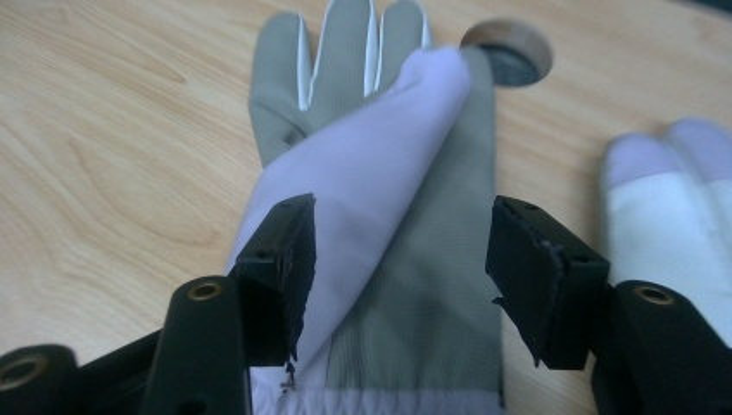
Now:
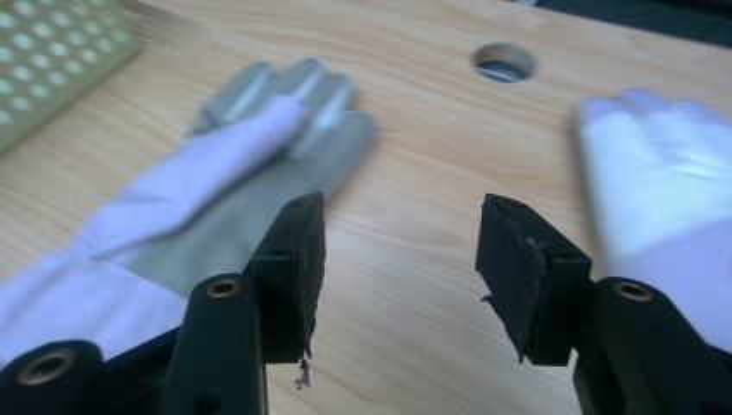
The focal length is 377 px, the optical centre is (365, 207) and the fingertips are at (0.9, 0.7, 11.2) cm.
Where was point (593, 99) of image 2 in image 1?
[627, 137]
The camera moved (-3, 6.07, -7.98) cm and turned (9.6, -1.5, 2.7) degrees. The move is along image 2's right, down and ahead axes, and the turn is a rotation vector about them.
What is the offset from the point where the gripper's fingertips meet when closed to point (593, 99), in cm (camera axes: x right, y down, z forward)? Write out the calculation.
Same point in image 1: (627, 137)
Lens distortion: small
Without the rotation = (627, 137) rotated by (-9.6, 1.5, -2.7) degrees = (634, 188)
Parallax in y = 188 - 99 = 89 px
Pixels from centre = 188 - 207 = -19 px
Depth = (focal length * move down - pixels from centre * move ahead) / parallax = (377 * 6.07 - (-19) * (-7.98)) / 89 = (2288.39 - 151.62) / 89 = 2136.77 / 89 = 24.0 cm
Right of the camera: about 14.7 cm
Down from the camera: about -6.9 cm
Offset = (right, down, depth) - fingertips = (14.7, -6.9, 24.0) - (0.9, 0.7, 11.2) = (13.8, -7.6, 12.8) cm
Would the fingertips close on that exact spot? no
